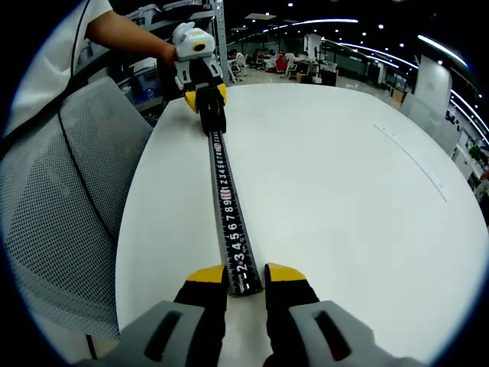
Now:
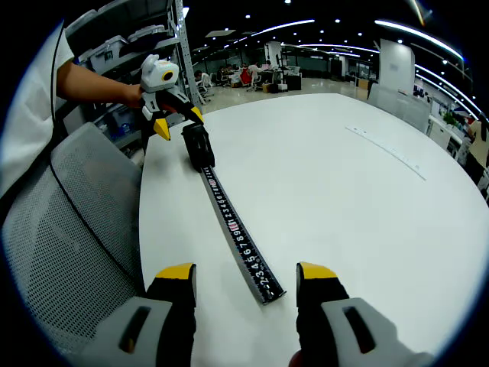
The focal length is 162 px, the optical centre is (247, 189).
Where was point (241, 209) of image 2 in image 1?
[240, 179]
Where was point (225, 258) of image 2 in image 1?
[207, 229]
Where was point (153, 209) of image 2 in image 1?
[150, 165]
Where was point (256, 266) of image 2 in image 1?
[237, 246]
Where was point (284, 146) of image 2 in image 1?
[305, 126]
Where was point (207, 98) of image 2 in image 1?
[239, 77]
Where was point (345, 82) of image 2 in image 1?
[380, 90]
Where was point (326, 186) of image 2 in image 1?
[343, 175]
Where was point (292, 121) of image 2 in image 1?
[318, 107]
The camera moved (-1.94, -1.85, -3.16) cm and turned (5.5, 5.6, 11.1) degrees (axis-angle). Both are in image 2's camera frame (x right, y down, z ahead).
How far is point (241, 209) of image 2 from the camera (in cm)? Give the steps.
Match in image 1: (240, 179)
Lens distortion: small
Corrected for the turn = (240, 179) rotated by (-5.5, -5.6, -11.1) degrees = (224, 198)
Parallax in x = 224 − 241 = -17 px
Pixels from centre = 224 − 247 = -23 px
Depth = (focal length × move right − pixels from centre × move ahead) ÷ parallax = (162 × (-1.94) − (-23) × (-3.16)) ÷ (-17) = (-314.28 − 72.68) ÷ (-17) = -386.96 ÷ (-17) = 22.8 cm
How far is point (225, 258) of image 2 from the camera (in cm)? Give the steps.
Match in image 1: (207, 229)
Lens distortion: too large to triangulate
Estimated depth ≈ 18.1 cm
